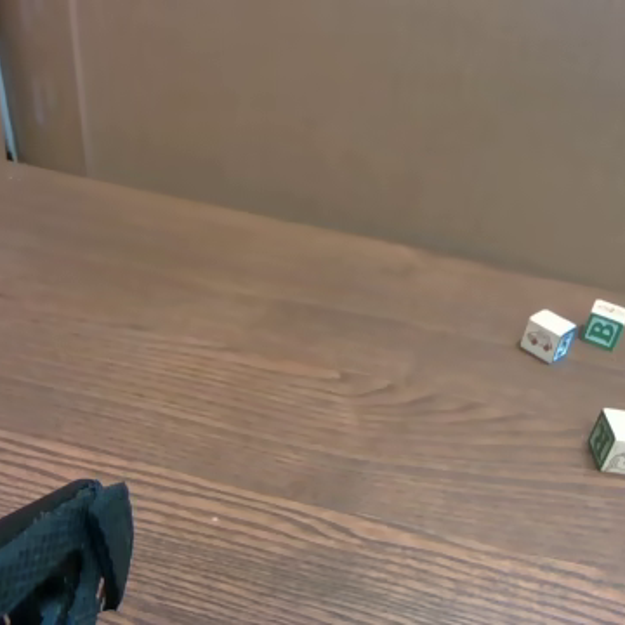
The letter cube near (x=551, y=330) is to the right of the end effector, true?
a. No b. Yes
b
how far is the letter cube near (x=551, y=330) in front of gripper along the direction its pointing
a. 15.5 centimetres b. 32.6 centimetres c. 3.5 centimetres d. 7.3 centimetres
b
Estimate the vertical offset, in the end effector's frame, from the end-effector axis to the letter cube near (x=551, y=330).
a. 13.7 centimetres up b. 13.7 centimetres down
b
